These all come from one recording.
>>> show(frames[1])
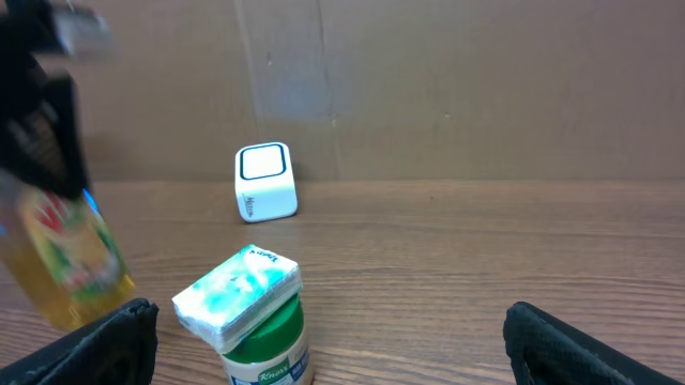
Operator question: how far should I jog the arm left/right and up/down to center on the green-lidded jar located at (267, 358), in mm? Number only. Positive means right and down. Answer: (-48, 128)
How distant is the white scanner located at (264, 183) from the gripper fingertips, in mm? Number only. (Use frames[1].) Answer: 447
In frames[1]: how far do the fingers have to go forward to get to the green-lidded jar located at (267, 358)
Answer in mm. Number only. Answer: 93
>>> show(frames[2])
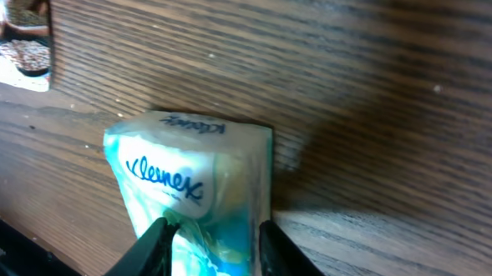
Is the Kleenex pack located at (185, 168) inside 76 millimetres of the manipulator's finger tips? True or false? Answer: true
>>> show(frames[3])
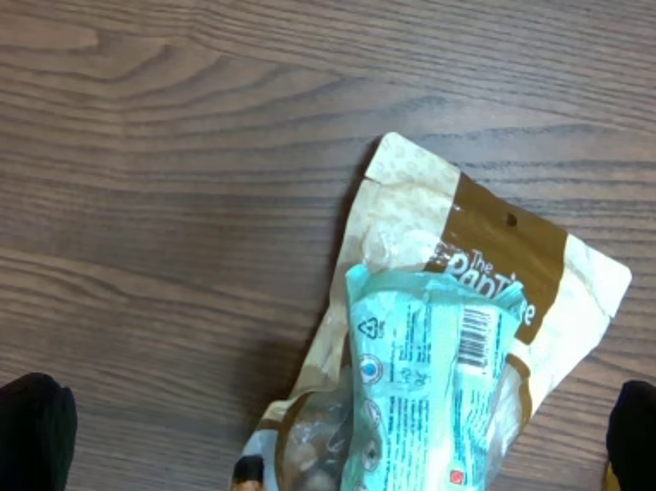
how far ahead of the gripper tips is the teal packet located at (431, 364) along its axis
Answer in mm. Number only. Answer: 115
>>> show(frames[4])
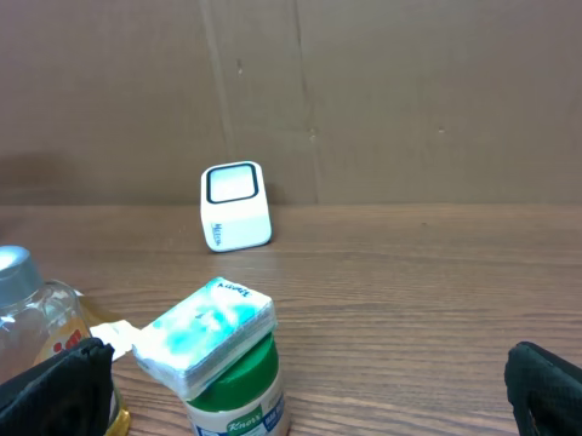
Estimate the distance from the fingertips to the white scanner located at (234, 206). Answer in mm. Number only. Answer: 447
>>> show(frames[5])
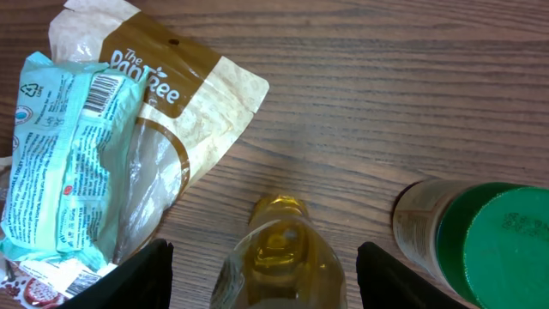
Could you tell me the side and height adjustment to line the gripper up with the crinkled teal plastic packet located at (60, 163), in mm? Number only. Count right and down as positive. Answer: (-117, -3)
